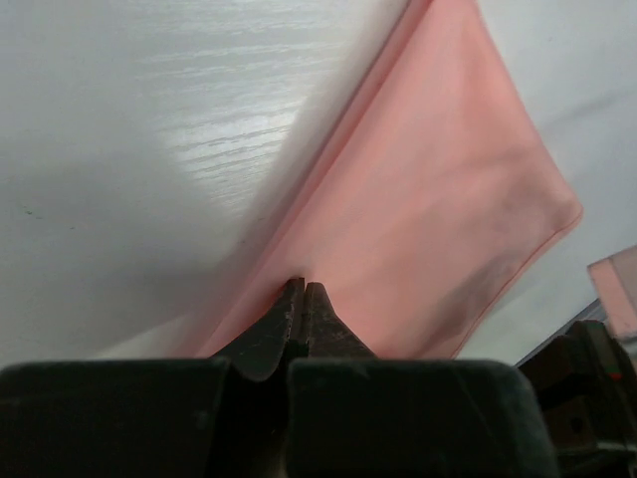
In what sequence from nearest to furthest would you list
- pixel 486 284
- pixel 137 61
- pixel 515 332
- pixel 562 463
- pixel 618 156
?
pixel 137 61
pixel 562 463
pixel 486 284
pixel 618 156
pixel 515 332

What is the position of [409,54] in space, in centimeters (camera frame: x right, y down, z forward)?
(3.1, -6.8, 13.8)

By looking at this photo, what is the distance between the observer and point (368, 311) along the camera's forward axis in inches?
7.80

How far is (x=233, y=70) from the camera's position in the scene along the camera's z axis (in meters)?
0.11

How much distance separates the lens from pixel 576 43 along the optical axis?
20.1 cm

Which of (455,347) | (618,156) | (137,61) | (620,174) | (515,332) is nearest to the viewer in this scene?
(137,61)

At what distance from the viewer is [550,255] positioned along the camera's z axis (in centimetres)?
34.5

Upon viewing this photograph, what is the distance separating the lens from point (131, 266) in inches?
4.69

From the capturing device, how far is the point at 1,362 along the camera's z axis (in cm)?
11.1

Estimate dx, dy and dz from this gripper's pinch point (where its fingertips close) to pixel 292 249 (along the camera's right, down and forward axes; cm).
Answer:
(-0.5, -1.4, 0.1)

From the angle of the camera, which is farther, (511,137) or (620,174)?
(620,174)

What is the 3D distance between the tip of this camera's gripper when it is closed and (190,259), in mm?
44

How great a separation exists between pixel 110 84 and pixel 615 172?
39.7 centimetres

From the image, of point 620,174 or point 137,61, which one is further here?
point 620,174

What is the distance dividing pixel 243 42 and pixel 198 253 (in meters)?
0.07

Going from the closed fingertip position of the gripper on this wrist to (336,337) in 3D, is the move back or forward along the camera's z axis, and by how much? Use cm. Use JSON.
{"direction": "back", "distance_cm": 6.0}

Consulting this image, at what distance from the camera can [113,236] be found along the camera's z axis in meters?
0.11

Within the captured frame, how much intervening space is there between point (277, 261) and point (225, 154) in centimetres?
4.7

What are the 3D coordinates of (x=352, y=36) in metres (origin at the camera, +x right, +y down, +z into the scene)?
(0.010, -0.067, 0.124)

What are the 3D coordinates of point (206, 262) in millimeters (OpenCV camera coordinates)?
(-40, 6, 135)

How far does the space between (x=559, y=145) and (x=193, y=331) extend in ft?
0.80

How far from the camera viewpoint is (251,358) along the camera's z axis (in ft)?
0.25

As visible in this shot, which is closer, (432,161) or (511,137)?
(432,161)

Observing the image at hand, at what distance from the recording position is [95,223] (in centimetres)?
10.7

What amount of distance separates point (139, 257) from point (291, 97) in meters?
0.07

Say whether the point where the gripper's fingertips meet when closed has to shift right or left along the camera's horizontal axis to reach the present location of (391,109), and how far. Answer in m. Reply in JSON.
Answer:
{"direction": "right", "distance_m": 0.032}

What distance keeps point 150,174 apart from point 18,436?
0.294ft
